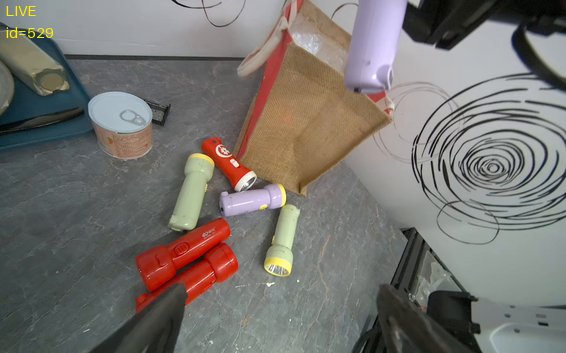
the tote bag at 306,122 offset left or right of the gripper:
Right: 5 cm
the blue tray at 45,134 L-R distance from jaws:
Left: 34 cm
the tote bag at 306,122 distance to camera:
35 cm
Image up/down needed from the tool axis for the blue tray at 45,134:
Up
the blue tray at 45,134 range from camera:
28 cm
